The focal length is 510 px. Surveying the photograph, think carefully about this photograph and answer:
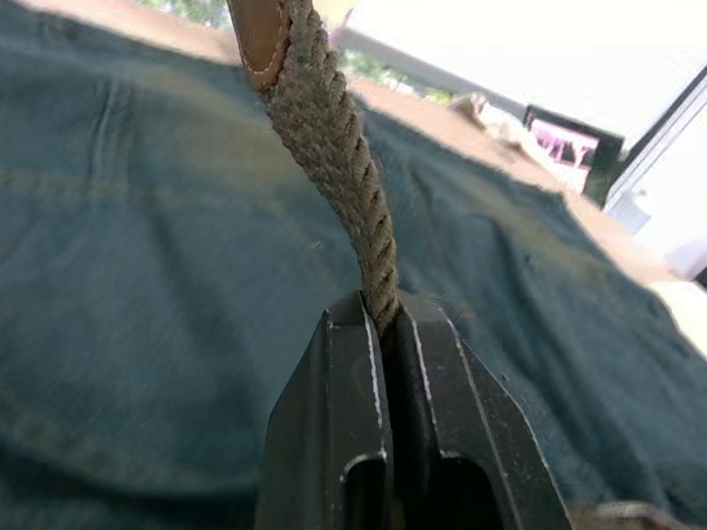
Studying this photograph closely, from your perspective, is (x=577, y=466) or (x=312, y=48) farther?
(x=577, y=466)

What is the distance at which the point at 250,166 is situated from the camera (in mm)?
271

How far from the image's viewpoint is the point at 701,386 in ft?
1.17

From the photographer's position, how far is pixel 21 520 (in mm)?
106

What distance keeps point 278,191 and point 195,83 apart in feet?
0.43

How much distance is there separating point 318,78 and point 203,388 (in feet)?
0.35

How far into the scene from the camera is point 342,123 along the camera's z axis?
0.263ft

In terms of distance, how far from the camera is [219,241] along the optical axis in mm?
213

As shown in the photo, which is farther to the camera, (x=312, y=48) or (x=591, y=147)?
(x=591, y=147)

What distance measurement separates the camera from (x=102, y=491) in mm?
118

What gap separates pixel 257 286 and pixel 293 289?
17 mm

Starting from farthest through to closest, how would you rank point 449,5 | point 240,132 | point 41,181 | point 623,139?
1. point 623,139
2. point 449,5
3. point 240,132
4. point 41,181

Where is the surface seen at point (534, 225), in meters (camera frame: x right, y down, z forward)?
(0.166, -0.037, 0.471)

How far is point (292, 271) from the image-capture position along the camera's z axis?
8.77 inches

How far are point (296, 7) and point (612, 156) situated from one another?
3.783 feet

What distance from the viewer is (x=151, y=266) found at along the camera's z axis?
0.18 meters

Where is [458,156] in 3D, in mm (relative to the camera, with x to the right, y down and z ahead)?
(108, -112, 529)

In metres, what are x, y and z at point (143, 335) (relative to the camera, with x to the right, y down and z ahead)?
(-0.066, 0.022, 0.155)

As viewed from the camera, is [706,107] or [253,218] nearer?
[253,218]

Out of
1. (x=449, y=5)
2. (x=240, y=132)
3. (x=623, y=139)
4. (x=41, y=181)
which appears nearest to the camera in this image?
(x=41, y=181)

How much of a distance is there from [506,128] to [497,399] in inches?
28.08

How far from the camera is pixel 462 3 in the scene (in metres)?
0.87

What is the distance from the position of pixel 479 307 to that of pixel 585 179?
0.86 meters
